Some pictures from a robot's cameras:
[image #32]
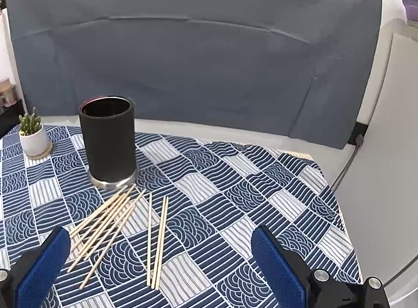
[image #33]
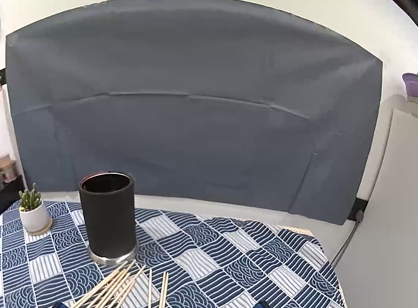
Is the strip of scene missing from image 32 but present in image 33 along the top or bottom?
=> top
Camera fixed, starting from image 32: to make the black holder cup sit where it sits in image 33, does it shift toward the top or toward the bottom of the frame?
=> toward the bottom
